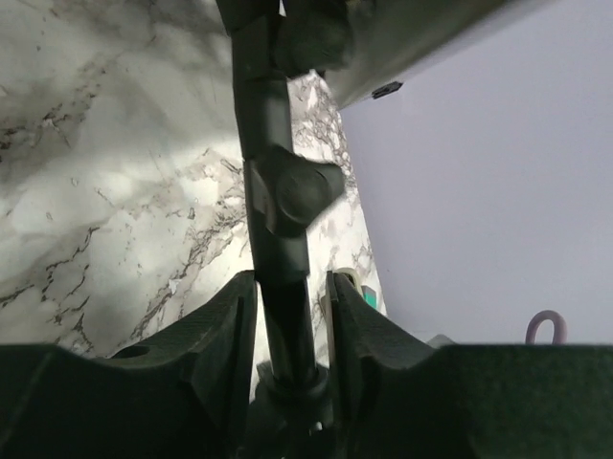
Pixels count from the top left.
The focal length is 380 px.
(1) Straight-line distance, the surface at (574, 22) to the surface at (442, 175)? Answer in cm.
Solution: Just about 21.7 centimetres.
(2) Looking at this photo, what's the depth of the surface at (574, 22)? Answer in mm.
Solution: It's about 415 millimetres away.
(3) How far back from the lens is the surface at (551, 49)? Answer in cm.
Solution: Around 43.0 centimetres.
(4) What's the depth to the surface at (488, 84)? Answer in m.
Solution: I'd estimate 0.464 metres.
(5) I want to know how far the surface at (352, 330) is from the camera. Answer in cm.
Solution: Roughly 8.9 centimetres.
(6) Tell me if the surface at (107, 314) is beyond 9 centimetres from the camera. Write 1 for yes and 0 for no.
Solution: 1
